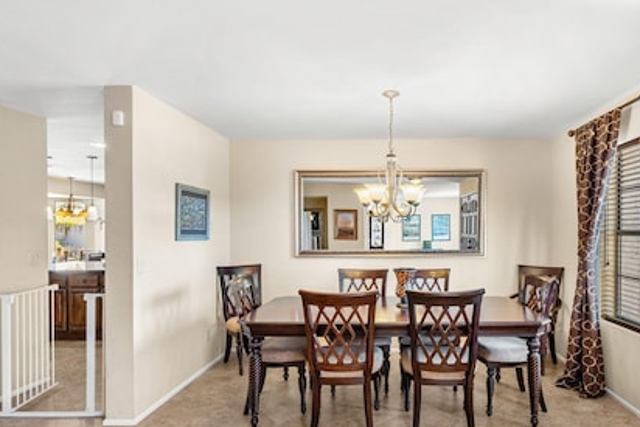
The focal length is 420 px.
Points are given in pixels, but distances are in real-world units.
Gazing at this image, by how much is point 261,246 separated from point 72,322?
272 cm

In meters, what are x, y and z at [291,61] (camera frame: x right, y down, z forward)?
(-0.14, -0.91, 2.61)

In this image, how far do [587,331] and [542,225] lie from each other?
1416 millimetres

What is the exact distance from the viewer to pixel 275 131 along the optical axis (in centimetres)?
437

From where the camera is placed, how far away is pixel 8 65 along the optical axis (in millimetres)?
2930

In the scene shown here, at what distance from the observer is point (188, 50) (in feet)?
8.40

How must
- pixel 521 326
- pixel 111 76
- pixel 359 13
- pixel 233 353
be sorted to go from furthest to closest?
pixel 233 353
pixel 111 76
pixel 521 326
pixel 359 13

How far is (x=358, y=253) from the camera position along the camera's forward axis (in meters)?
4.62

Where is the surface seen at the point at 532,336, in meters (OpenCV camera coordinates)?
(1.42, 0.82, 2.57)

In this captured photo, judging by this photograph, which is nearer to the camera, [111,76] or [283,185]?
[111,76]

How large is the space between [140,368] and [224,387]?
30.9 inches

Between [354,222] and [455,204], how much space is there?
1148 mm

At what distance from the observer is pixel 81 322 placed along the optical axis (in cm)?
566

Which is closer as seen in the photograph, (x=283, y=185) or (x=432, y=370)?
(x=432, y=370)

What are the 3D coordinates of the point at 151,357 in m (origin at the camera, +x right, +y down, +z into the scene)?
(-1.22, 1.10, 3.36)

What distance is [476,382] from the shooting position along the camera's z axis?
11.2 feet

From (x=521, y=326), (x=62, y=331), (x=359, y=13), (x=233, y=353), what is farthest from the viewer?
(x=62, y=331)

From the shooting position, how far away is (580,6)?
5.81ft

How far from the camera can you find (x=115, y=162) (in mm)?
3208

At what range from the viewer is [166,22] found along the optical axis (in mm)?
2236

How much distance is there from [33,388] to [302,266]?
2477 mm

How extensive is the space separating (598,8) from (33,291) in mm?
4369

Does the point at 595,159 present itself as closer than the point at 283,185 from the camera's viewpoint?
Yes
